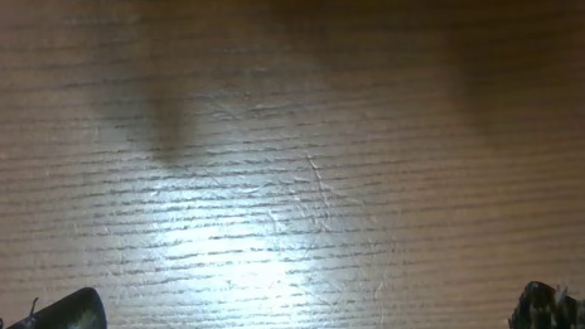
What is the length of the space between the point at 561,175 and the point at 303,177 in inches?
3.63

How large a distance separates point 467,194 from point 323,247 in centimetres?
5.4

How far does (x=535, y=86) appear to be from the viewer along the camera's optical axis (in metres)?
0.132

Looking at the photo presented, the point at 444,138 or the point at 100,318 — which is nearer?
the point at 100,318

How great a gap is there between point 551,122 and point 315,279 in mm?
98

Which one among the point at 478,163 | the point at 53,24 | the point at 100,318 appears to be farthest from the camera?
the point at 478,163

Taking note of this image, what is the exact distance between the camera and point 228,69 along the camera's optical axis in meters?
0.126

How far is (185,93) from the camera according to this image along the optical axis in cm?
12.7

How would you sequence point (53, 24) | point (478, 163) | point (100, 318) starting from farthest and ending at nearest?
point (478, 163), point (53, 24), point (100, 318)

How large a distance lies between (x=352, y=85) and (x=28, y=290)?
135 millimetres

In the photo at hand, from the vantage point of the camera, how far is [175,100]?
12.8cm

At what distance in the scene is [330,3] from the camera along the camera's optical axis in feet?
0.396

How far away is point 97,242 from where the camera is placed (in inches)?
5.59

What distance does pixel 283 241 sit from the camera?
145 millimetres

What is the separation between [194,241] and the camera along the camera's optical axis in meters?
0.144

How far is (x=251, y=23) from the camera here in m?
0.121

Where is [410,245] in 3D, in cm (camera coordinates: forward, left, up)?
(14.9, -4.4, -3.0)

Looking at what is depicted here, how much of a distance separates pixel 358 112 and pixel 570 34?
0.070 meters

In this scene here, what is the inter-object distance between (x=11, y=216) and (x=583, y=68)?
0.194m

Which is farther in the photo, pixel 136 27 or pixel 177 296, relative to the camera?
pixel 177 296

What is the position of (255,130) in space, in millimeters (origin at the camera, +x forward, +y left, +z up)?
(132, 12, 11)

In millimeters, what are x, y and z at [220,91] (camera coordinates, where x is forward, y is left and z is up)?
(128, 22, 22)

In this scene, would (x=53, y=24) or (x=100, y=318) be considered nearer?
(x=100, y=318)
